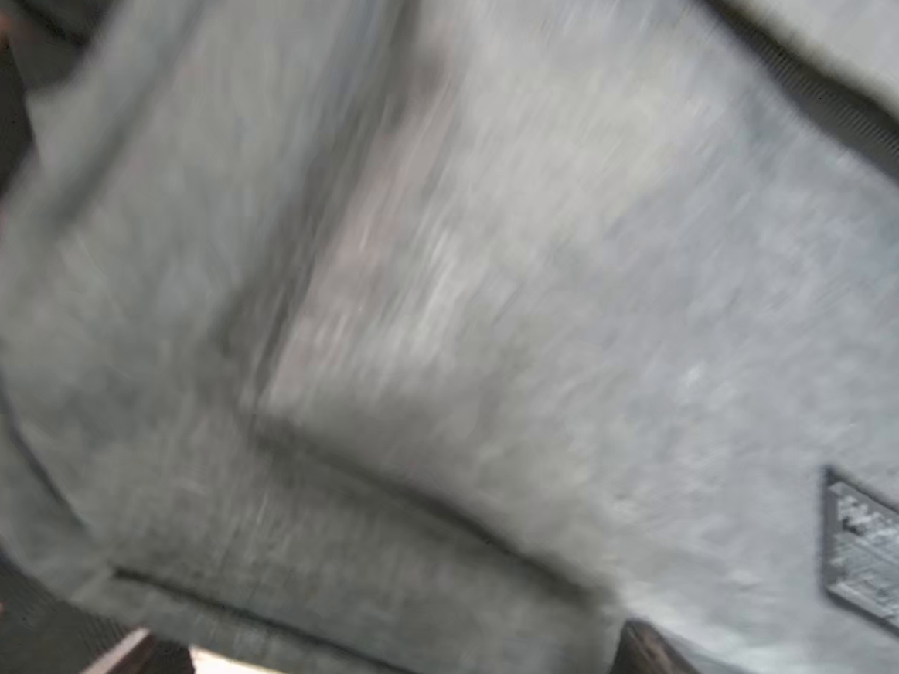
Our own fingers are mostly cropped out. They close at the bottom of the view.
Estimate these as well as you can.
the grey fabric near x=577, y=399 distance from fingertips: 2 inches
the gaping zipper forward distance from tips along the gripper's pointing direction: 3 inches
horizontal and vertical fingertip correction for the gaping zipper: 4 inches to the right; 3 inches up
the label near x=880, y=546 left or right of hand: right
